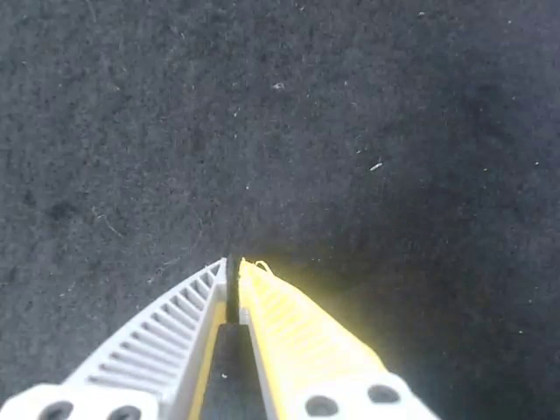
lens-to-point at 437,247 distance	5.6 inches
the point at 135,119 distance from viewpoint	6.0 inches
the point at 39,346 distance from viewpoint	5.6 inches
